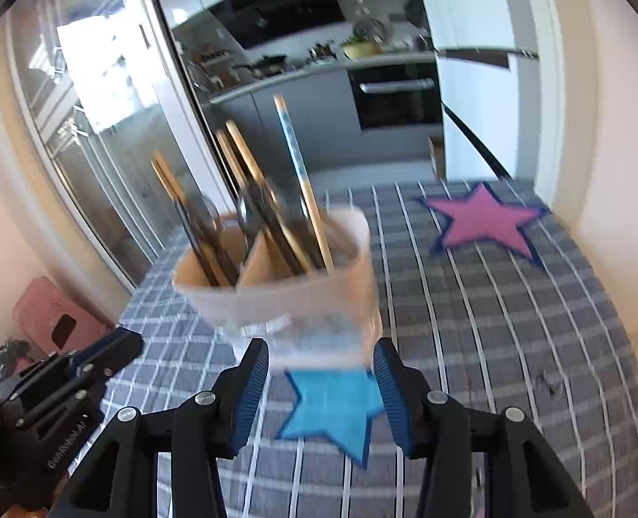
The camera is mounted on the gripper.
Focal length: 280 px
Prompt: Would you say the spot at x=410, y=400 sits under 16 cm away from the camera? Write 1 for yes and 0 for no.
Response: 1

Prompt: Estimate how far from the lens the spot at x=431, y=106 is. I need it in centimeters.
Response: 149 cm

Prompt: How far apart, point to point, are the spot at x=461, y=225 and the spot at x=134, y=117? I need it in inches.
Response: 27 in

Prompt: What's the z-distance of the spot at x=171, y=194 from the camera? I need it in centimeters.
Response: 23 cm

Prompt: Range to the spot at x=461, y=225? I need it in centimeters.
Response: 36 cm

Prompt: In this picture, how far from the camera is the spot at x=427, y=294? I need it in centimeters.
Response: 29 cm

